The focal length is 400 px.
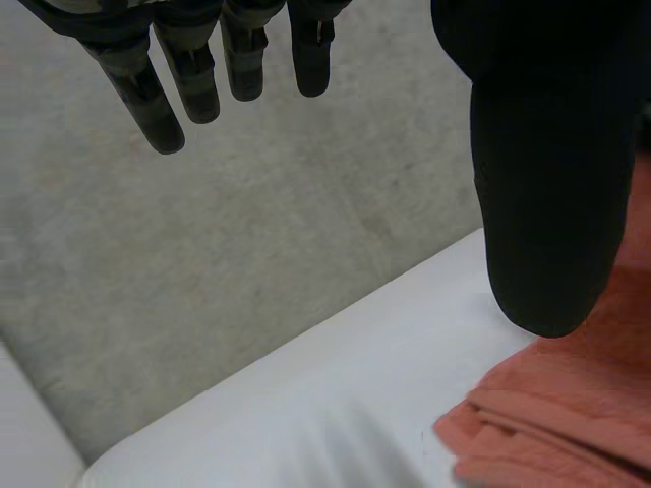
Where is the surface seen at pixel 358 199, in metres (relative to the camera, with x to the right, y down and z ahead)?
(0.057, -0.084, 0.708)

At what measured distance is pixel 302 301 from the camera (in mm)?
693

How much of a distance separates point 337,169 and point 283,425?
0.428m

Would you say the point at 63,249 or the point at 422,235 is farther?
the point at 422,235

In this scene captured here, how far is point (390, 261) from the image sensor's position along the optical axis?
727 mm

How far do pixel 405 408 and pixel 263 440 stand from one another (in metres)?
0.165

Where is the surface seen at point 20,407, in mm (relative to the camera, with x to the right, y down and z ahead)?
(-423, 222, 548)

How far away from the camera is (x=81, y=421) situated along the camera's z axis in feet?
2.038

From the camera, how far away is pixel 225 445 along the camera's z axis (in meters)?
0.455

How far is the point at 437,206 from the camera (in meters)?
0.743

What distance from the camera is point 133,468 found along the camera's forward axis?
519 millimetres

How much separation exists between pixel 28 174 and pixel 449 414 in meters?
0.655

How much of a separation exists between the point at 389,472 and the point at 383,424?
5.6 centimetres

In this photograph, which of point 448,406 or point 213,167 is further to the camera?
point 213,167

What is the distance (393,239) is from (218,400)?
39.5cm

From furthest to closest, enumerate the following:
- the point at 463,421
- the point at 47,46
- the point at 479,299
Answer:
the point at 47,46 > the point at 479,299 > the point at 463,421

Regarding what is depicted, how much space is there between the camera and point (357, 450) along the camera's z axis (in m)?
0.338

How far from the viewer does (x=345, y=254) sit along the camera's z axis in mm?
707

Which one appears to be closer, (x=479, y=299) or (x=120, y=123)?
(x=479, y=299)

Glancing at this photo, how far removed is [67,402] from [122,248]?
0.831 feet

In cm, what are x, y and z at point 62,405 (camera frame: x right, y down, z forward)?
(-41.0, 24.5, 61.4)

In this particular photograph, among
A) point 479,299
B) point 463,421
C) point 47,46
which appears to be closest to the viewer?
point 463,421

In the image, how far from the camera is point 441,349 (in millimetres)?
425
